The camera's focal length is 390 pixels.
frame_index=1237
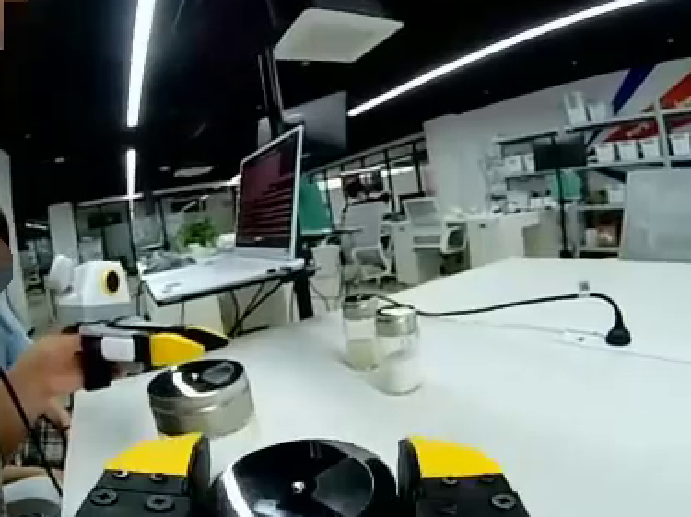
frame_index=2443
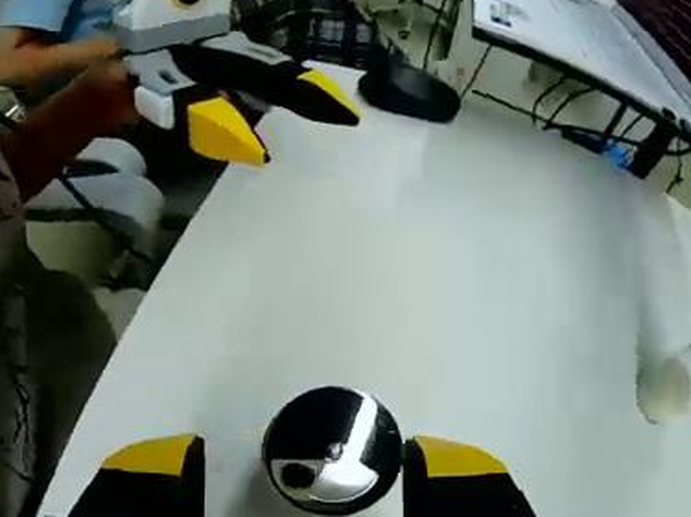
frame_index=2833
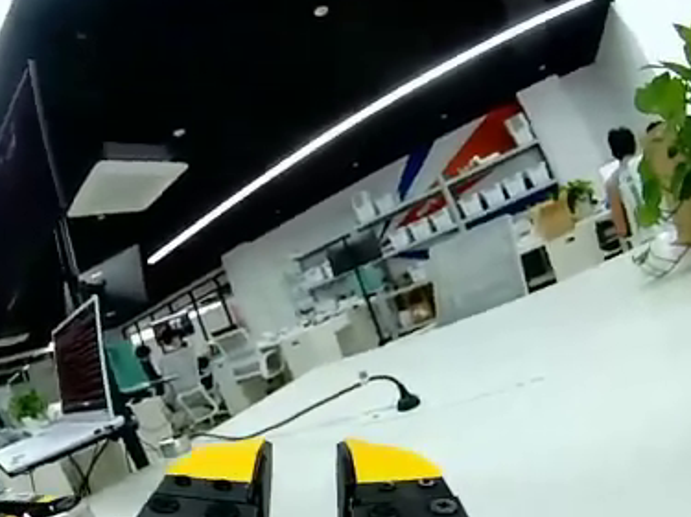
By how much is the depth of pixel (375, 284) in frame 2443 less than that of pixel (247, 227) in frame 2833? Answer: 5.34 m.
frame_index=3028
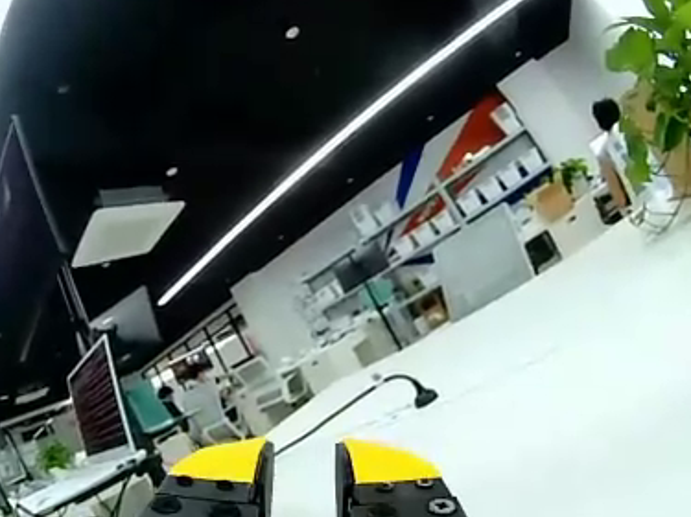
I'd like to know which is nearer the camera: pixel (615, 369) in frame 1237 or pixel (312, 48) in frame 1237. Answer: Pixel (615, 369) in frame 1237.
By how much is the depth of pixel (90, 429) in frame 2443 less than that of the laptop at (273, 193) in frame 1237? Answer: 0.59 m.
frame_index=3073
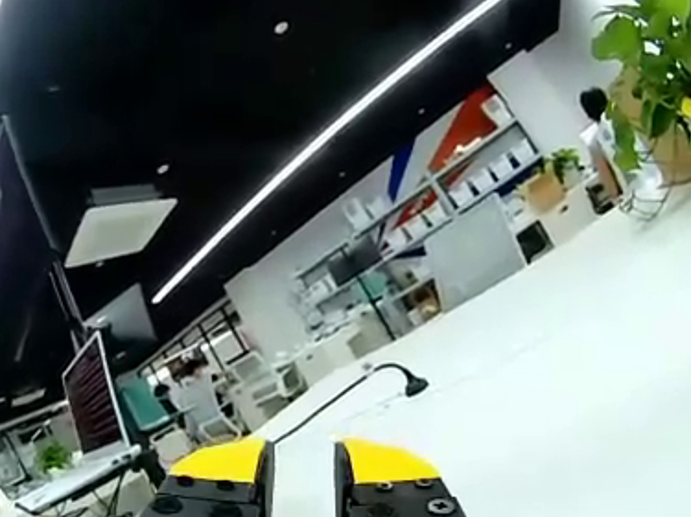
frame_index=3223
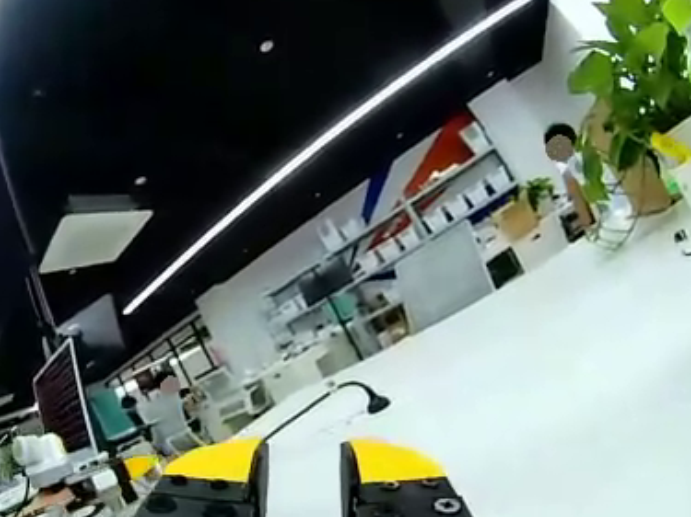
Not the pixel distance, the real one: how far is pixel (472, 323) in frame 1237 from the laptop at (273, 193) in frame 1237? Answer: 0.45 m.
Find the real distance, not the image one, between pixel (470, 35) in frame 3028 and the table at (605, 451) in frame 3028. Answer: 3.75 m.
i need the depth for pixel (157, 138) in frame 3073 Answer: 2.81 m.
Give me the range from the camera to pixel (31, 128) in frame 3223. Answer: 1.88 m.
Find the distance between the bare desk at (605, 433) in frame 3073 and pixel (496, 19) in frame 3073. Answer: 4.82 m.
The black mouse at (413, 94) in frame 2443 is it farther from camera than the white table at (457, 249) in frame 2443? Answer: Yes.
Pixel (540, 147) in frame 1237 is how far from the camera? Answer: 3.50 m.
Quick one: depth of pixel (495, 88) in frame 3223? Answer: 4.69 m.
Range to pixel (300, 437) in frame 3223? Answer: 0.63 m.
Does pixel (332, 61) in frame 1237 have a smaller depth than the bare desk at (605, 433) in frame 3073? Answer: No.
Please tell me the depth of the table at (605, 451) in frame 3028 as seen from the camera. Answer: 0.19 m.
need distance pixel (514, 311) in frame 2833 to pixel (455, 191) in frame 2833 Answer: 4.41 m.
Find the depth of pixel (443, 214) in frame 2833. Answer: 5.04 m.
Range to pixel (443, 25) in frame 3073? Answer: 3.37 m.
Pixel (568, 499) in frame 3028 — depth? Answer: 0.18 m.
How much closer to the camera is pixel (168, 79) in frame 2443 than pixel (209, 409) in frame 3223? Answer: 3.43 m.
